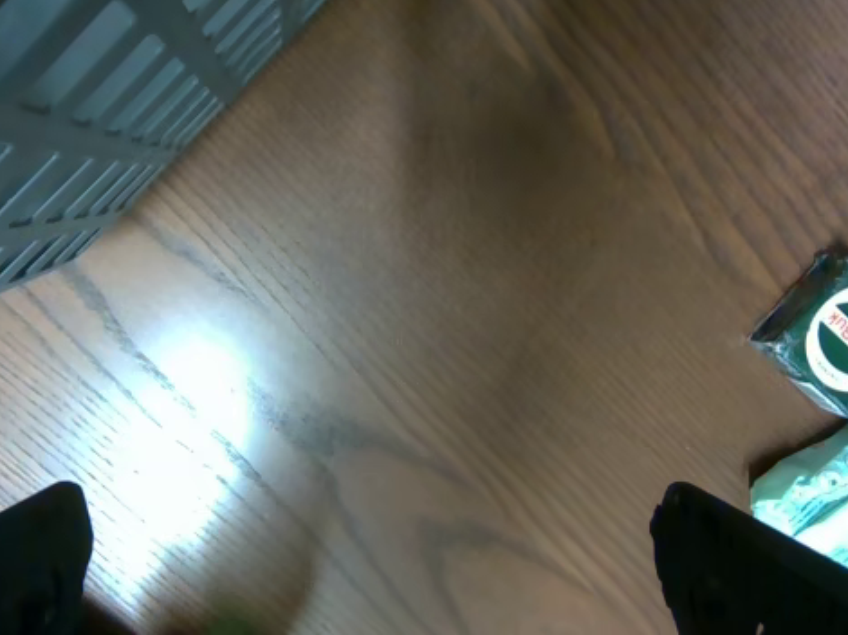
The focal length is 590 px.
**Question:** How distant is the dark green box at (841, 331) from the gripper fingertips, in cm? A rough figure will do. Use a full sentence.
**Answer:** The gap between the jaw tips and the dark green box is about 32 centimeters.

